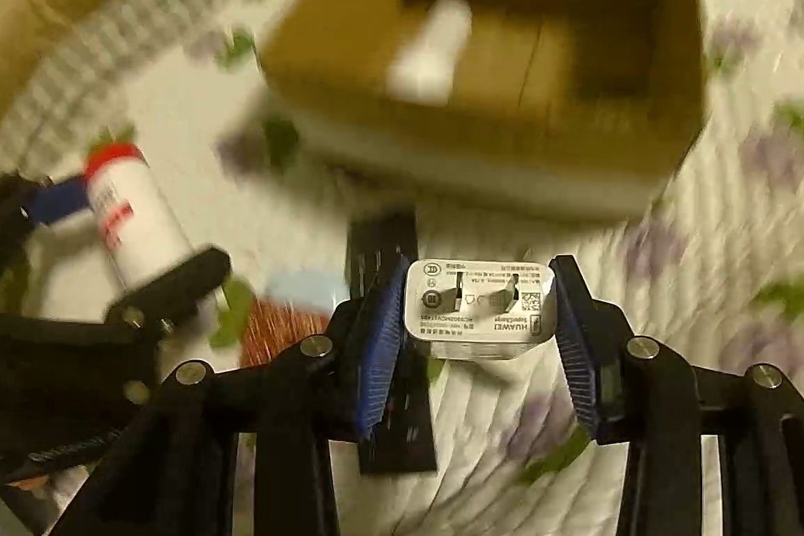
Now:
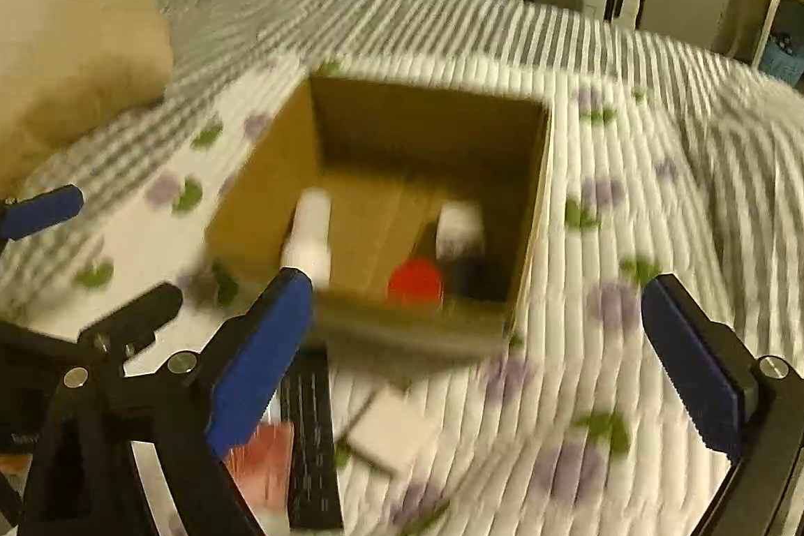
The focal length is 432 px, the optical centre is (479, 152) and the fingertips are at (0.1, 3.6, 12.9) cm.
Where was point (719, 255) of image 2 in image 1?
out of view
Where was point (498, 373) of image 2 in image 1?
[637, 243]
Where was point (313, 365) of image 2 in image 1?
[397, 237]
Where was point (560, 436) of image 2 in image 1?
[740, 317]
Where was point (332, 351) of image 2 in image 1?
[422, 217]
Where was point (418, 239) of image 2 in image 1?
[527, 79]
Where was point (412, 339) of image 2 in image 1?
[538, 189]
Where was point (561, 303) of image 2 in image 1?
[710, 155]
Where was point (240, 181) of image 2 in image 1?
out of view
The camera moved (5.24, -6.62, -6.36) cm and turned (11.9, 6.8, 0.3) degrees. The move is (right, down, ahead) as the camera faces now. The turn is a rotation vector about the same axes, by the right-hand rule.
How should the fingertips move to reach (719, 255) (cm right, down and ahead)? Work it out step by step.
Match in image 1: out of view, so can't triangulate
Estimated depth ~ 28.1 cm
Right of the camera ~ 18.1 cm
Down from the camera ~ 7.7 cm
Offset = (right, down, depth) - fingertips = (18.1, 7.7, 28.1) - (0.1, 3.6, 12.9) = (18.0, 4.1, 15.2) cm
Between the fingers? no
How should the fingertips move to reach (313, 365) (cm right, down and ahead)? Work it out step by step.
Match in image 1: (397, 237)
Lens distortion: too large to triangulate
Estimated depth ~ 27.9 cm
Right of the camera ~ -12.5 cm
Down from the camera ~ 16.0 cm
Offset = (right, down, depth) - fingertips = (-12.5, 16.0, 27.9) - (0.1, 3.6, 12.9) = (-12.6, 12.4, 15.0) cm
Between the fingers? no
